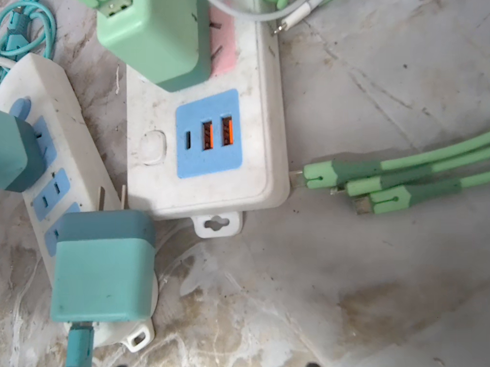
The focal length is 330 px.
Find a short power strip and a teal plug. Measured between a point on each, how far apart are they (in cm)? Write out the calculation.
Short power strip: at (205, 134), depth ~ 15.0 cm
Teal plug: at (105, 247), depth ~ 14.5 cm
Offset in the image plane ~ 6.5 cm
Depth offset = 15.0 - 14.5 = 0.5 cm
Straight-line distance = sqrt(offset in the image plane**2 + depth offset**2) = sqrt(6.5**2 + 0.5**2) = 6.5 cm
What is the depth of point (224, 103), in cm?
14.4
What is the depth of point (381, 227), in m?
0.14
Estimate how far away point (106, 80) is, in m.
0.23
